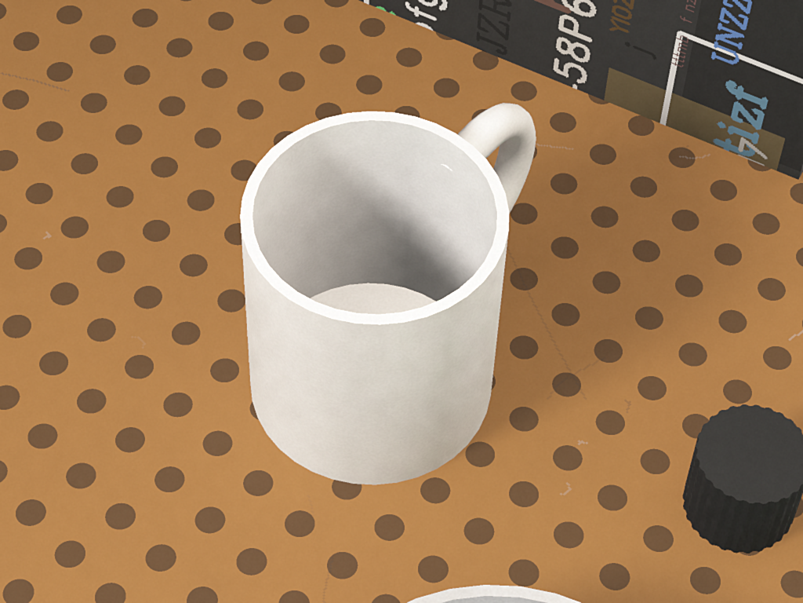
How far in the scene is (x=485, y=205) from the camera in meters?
0.554

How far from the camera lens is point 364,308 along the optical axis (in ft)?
2.004

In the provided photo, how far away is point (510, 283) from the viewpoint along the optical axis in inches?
24.50

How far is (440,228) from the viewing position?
585mm

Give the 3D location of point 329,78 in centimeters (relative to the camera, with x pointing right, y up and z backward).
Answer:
(-2.2, 7.0, -66.7)

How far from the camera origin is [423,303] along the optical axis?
0.612 m

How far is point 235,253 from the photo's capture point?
626 mm

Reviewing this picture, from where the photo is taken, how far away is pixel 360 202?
58.5cm

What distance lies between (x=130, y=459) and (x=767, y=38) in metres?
0.216

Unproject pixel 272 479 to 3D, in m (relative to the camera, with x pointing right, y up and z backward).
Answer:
(-0.035, -0.049, -0.582)

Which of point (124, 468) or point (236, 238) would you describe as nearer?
point (124, 468)

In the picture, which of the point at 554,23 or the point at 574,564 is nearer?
the point at 574,564

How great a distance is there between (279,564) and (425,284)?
95mm

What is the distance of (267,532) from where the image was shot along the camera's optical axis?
22.54 inches

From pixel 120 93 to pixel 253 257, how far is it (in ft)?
0.492

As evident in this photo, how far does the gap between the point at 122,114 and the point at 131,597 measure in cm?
16.6

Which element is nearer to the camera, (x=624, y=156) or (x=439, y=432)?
(x=439, y=432)

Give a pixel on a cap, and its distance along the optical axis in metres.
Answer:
[745,478], 0.555 metres
